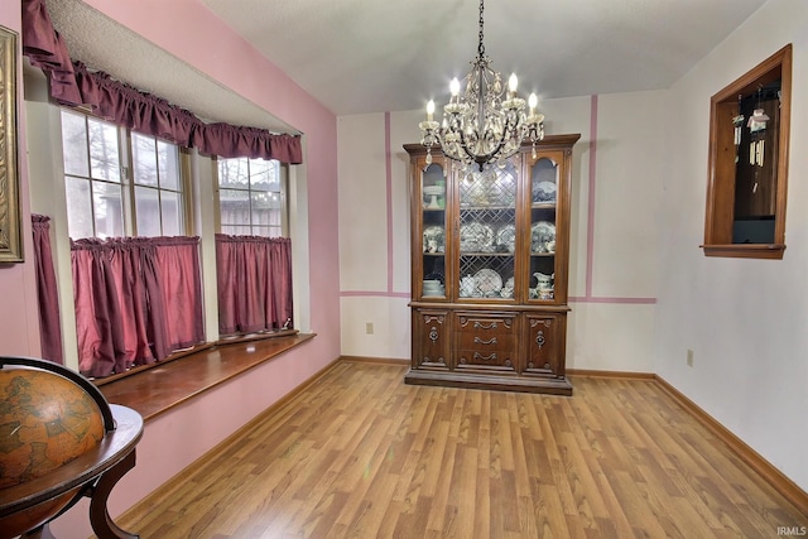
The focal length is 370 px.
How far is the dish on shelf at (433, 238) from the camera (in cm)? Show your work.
Edges: (433, 225), (433, 253)
Real span ≈ 26.3 cm
Apparent span = 253 − 225 = 28 px
Distance from the camera = focal length × real span / apparent span = 370 × 26.3 / 28 = 347.5 cm
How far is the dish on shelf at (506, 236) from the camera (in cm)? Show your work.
Edges: (507, 224), (507, 252)
Real span ≈ 25.3 cm
Apparent span = 252 − 224 = 28 px
Distance from the camera = focal length × real span / apparent span = 370 × 25.3 / 28 = 334.3 cm
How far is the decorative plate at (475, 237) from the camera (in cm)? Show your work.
Edges: (459, 238), (494, 238)
Real span ≈ 31.2 cm
Apparent span = 494 − 459 = 35 px
Distance from the camera = focal length × real span / apparent span = 370 × 31.2 / 35 = 329.8 cm
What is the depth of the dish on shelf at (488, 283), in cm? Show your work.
Edges: (487, 267), (487, 298)
Real span ≈ 27.6 cm
Apparent span = 298 − 267 = 31 px
Distance from the camera = focal length × real span / apparent span = 370 × 27.6 / 31 = 329.4 cm
